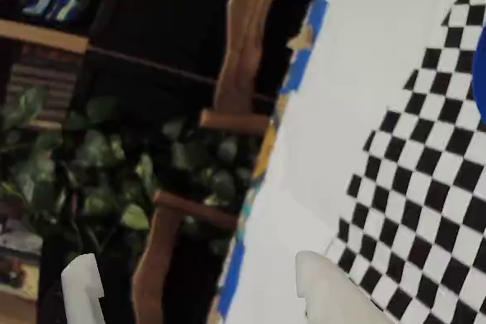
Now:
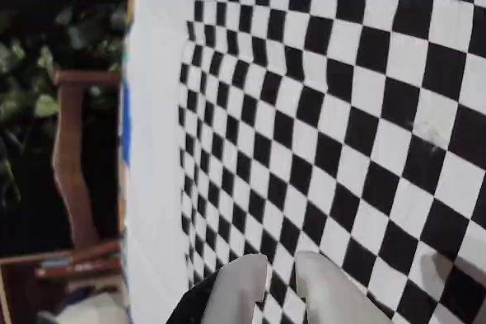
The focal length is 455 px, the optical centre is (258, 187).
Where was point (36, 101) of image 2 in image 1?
[125, 208]
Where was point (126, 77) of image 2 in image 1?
[242, 234]
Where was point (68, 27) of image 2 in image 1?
[174, 142]
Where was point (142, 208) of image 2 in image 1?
out of view
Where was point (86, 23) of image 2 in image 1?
[193, 144]
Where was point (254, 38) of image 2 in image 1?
[422, 276]
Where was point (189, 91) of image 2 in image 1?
hidden
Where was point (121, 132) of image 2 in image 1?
[222, 284]
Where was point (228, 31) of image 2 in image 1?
[392, 254]
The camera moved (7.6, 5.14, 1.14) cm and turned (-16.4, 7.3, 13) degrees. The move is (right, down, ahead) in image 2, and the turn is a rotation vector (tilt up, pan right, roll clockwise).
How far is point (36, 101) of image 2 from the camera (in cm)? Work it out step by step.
Same point in image 1: (125, 208)
Lens distortion: too large to triangulate
Depth ≈ 86.4 cm
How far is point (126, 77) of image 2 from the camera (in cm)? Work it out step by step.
Same point in image 1: (242, 234)
Lens distortion: too large to triangulate
Depth ≈ 55.8 cm
